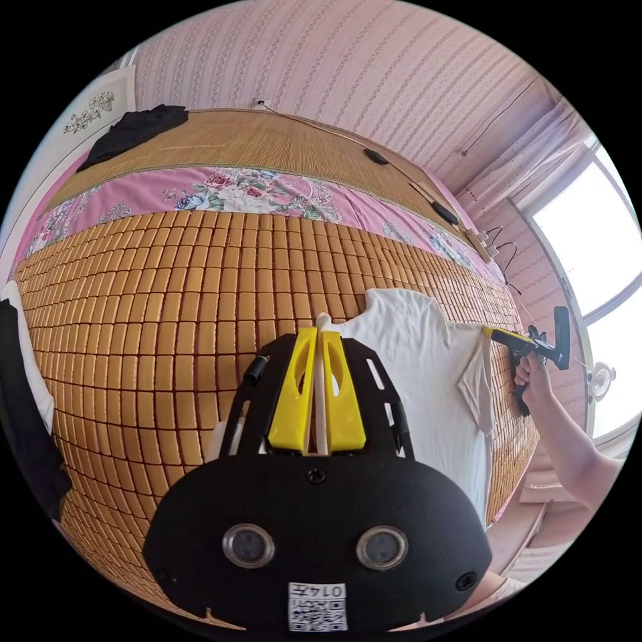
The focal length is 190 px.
Prompt: i need the depth for pixel [368, 253]
Response: around 335mm

Prompt: Do you have the shirt in sight?
Response: yes

